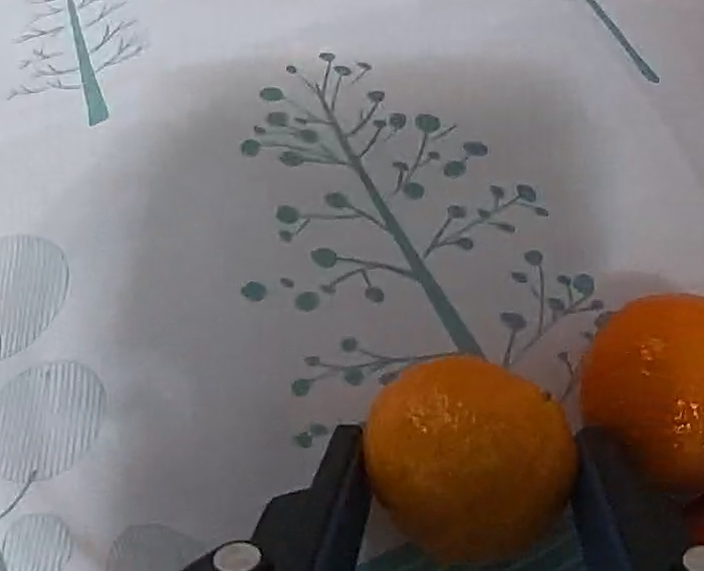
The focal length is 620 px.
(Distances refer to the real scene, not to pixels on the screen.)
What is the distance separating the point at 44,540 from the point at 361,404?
0.083 m

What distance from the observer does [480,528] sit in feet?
0.323

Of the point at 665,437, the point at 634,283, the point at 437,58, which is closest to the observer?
the point at 665,437

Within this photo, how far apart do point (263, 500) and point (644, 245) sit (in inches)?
4.58

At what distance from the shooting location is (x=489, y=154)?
0.161 m

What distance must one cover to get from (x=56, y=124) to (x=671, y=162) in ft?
0.595

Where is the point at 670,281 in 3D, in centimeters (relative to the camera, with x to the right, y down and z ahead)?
(8.4, -0.1, 14.9)

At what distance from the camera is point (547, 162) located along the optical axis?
0.161 m

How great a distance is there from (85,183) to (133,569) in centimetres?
9.8

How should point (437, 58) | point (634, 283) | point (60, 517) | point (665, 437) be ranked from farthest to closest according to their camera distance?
1. point (437, 58)
2. point (634, 283)
3. point (60, 517)
4. point (665, 437)

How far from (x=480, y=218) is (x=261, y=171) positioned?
0.189 ft

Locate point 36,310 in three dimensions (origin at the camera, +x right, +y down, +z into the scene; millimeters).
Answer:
(-81, 6, 142)

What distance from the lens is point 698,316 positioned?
0.111 meters

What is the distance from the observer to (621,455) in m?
0.099

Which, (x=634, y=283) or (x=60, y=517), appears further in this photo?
(x=634, y=283)

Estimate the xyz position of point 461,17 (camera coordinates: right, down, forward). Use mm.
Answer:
(32, -85, 179)

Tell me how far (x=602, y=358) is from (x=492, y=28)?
0.115 metres

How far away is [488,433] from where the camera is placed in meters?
0.100

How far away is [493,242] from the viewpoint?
152 millimetres

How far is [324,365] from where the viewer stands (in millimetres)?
139

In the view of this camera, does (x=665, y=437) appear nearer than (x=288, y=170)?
Yes

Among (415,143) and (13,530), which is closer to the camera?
(13,530)

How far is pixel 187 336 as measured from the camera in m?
0.141
